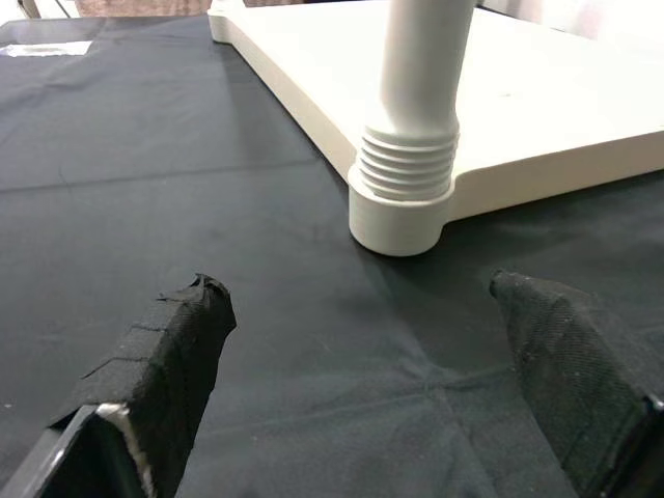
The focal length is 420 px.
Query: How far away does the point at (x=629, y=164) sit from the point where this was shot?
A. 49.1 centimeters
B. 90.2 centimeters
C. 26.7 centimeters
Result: C. 26.7 centimeters
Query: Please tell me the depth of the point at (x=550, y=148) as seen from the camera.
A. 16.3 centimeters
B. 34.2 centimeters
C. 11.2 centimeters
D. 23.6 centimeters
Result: D. 23.6 centimeters
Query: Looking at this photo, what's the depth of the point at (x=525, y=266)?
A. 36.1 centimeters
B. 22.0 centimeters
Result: B. 22.0 centimeters
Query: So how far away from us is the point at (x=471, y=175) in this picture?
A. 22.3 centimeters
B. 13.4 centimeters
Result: A. 22.3 centimeters
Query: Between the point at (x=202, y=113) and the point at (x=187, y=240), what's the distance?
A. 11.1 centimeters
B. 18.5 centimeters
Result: B. 18.5 centimeters
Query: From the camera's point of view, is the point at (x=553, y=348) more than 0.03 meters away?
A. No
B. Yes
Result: B. Yes
